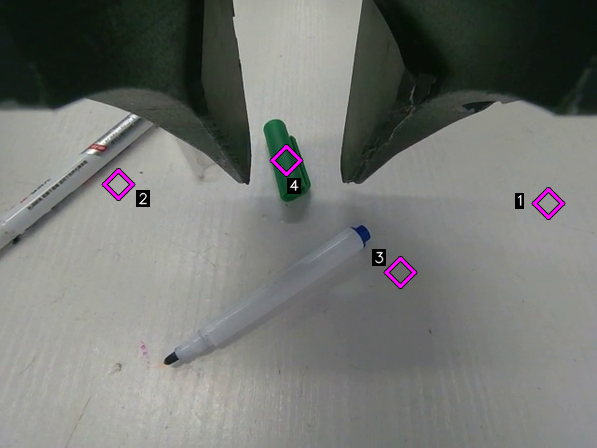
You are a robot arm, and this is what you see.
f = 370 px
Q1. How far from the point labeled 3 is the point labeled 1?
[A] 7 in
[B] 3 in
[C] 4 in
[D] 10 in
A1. [B]

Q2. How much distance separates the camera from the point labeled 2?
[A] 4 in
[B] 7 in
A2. [B]

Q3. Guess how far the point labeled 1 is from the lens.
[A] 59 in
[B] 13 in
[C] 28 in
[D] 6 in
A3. [D]

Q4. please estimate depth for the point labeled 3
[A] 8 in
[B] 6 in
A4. [B]

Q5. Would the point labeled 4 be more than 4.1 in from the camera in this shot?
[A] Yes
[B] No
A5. [A]

